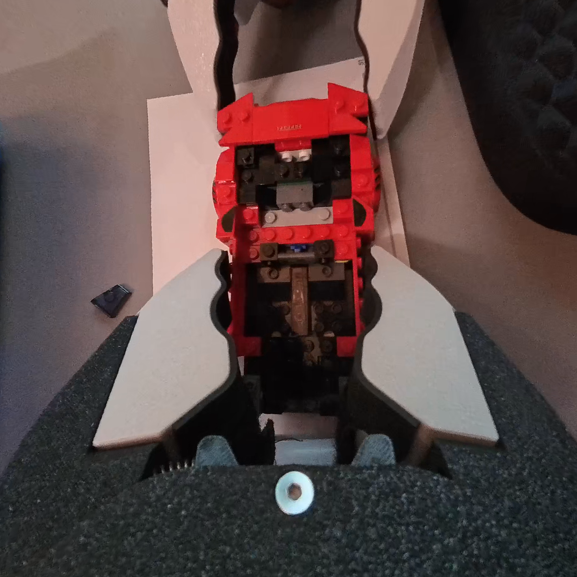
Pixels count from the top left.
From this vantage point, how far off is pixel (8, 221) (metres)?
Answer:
0.190 m.
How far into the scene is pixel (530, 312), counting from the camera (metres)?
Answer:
0.134 m.
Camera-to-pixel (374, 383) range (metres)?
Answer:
0.072 m.
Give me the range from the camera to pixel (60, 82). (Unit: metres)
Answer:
0.198 m.
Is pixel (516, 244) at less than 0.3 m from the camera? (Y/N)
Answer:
Y.
